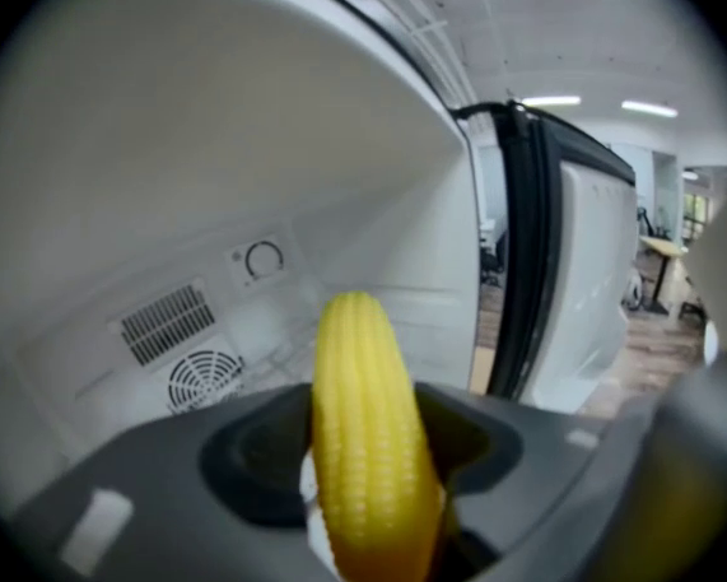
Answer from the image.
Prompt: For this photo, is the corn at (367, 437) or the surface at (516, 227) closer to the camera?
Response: the corn at (367, 437)

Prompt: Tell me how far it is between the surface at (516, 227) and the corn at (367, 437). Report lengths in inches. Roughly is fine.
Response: about 6 in

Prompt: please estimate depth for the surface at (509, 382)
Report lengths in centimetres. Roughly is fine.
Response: about 16 cm

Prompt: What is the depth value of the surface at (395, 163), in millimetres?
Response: about 107 mm

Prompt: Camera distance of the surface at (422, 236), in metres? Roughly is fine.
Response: about 0.15 m

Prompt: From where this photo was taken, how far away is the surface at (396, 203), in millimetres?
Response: about 150 mm

